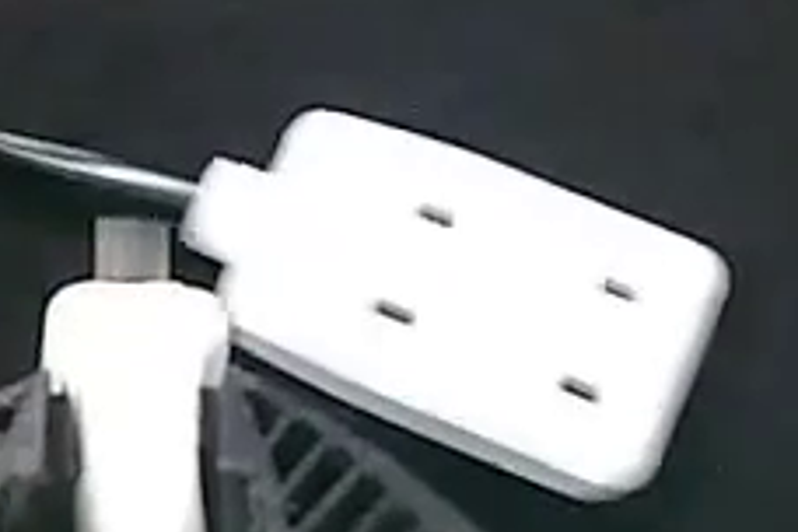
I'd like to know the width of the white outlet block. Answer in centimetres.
3.1 cm
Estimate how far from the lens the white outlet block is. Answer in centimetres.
17.1 cm
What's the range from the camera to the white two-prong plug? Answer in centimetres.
12.1 cm
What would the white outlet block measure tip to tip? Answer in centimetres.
5.8 cm
